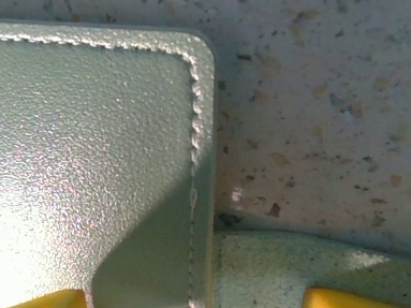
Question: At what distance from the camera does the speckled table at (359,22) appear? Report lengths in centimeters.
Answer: 7.0 cm

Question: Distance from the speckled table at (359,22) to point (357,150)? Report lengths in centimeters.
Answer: 2.3 cm

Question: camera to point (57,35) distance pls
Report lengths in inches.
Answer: 2.9 in

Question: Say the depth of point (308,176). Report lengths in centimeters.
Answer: 8.2 cm

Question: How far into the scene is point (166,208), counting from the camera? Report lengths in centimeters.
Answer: 8.2 cm

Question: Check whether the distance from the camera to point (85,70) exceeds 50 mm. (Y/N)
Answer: Y

